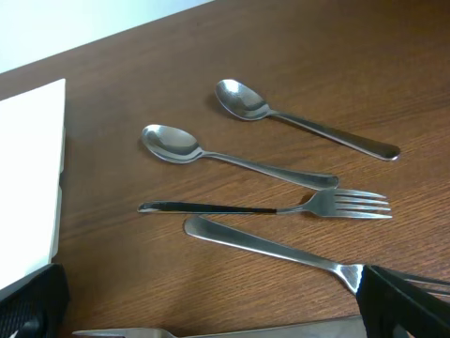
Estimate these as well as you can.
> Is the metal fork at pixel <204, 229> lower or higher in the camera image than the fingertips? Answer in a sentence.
The metal fork at pixel <204, 229> is higher in the camera image.
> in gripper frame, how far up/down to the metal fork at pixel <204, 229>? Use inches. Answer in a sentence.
Shift 3.1 inches down.
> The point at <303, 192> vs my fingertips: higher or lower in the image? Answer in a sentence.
In the image, the point at <303, 192> appears higher than the fingertips.
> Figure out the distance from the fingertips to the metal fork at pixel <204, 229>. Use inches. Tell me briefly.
6.1 inches from the fingertips.
